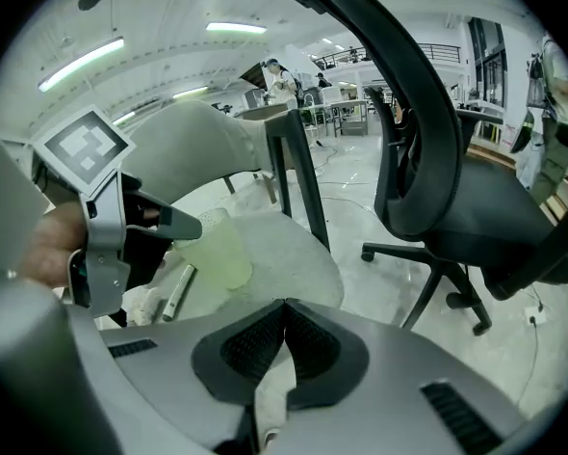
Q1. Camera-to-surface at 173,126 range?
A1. 30.6 centimetres

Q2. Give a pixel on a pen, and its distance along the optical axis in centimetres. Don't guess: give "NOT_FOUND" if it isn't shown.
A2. 177,292, 20.1 centimetres

